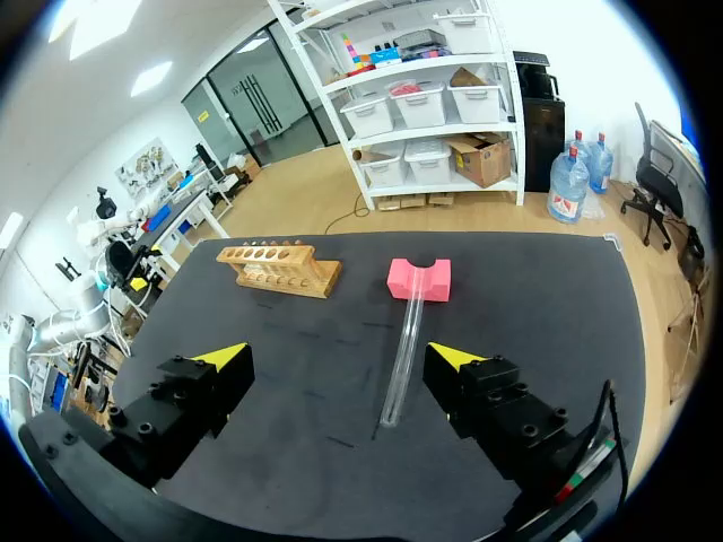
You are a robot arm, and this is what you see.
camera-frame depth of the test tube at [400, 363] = 0.26m.
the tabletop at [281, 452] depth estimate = 0.23m.
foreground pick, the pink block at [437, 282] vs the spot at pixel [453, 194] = The pink block at [437, 282].
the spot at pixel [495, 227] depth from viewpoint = 1.26m.
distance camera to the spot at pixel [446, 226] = 1.43m.
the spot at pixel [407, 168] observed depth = 1.60m.
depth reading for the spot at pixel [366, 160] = 1.55m.
